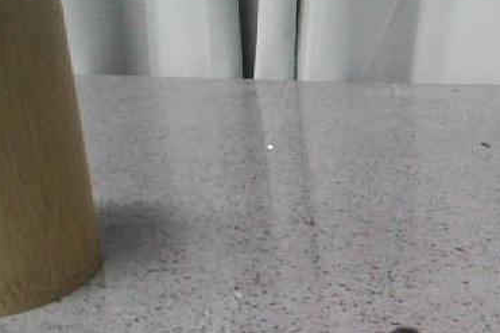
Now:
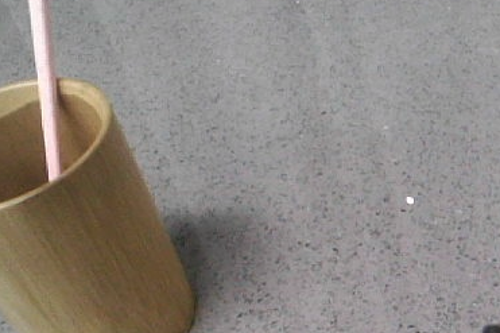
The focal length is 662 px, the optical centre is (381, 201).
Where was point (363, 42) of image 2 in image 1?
[314, 116]
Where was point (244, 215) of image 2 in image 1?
[172, 206]
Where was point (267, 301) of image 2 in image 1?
[183, 262]
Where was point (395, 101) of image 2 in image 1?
[341, 148]
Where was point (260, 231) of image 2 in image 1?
[188, 217]
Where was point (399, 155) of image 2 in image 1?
[341, 178]
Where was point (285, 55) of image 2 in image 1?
[236, 119]
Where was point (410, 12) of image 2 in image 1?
[360, 103]
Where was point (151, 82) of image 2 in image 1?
[98, 126]
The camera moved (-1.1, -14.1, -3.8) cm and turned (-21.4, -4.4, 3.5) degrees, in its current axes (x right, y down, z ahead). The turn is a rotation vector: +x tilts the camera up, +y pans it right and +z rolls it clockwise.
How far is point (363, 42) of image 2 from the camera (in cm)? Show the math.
Same point in image 1: (314, 116)
Lens distortion: small
Corrected for the turn = (314, 116) rotated by (21.4, 4.4, -3.5) degrees = (346, -157)
Shift in y = -157 - 42 = -199 px
Pixels from centre = -157 - 201 = -358 px
Depth = (focal length * move down - pixels from centre * move ahead) / shift = (662 * (-14.1) - (-358) * (-3.8)) / (-199) = (-9334.2 - 1360.4) / (-199) = -10694.6 / (-199) = 53.7 cm
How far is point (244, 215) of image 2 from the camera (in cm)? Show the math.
Same point in image 1: (172, 206)
Lens distortion: small
Corrected for the turn = (172, 206) rotated by (21.4, 4.4, -3.5) degrees = (208, -38)
Shift in y = -38 - 215 = -253 px
Pixels from centre = -38 - 201 = -239 px
Depth = (focal length * move down - pixels from centre * move ahead) / shift = (662 * (-14.1) - (-239) * (-3.8)) / (-253) = (-9334.2 - 908.2) / (-253) = -10242.4 / (-253) = 40.5 cm
